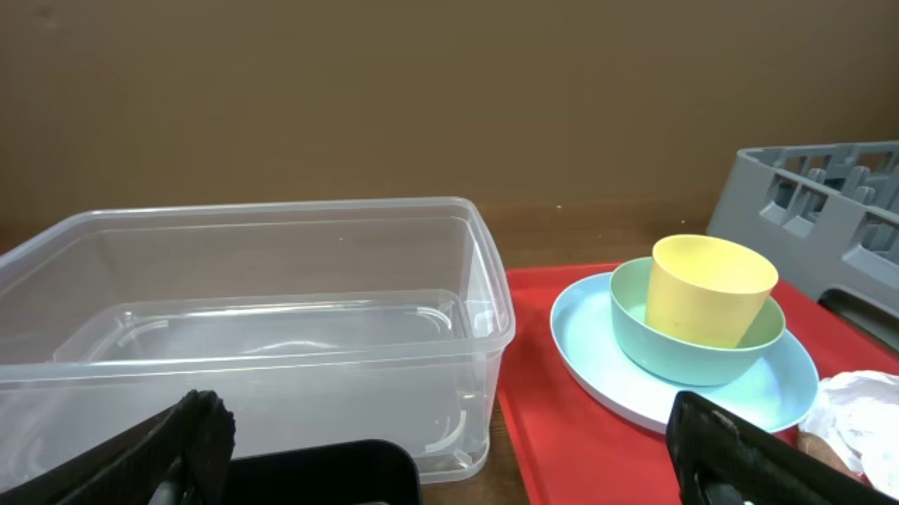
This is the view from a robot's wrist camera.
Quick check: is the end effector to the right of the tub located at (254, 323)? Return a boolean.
True
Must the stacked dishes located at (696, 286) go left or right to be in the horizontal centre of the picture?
Left.
